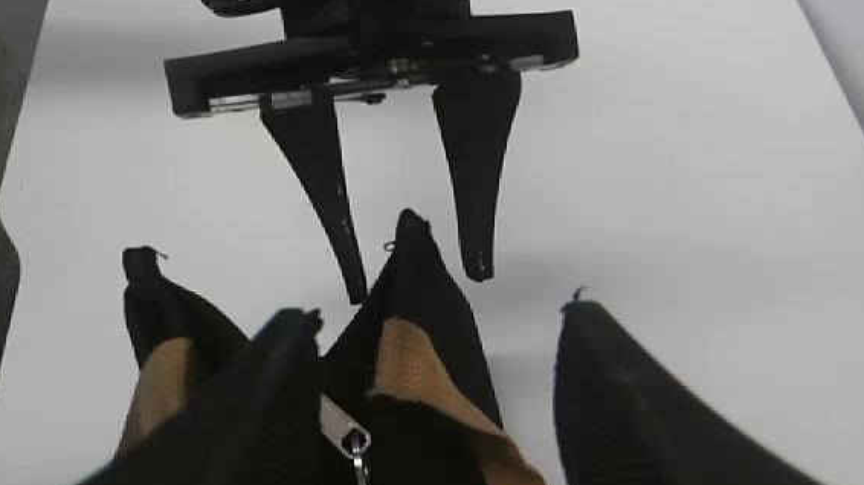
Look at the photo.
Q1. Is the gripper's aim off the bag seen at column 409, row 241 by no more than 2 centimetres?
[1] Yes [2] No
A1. 2

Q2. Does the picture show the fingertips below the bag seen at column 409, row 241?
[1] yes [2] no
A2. 1

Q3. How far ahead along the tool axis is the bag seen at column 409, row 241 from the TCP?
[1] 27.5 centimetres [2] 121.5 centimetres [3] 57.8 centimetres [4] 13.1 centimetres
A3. 4

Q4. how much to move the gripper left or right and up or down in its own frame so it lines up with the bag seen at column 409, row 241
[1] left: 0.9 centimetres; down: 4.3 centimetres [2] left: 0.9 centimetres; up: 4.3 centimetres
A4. 1

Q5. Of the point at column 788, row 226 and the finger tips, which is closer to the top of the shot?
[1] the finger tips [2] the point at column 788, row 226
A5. 2

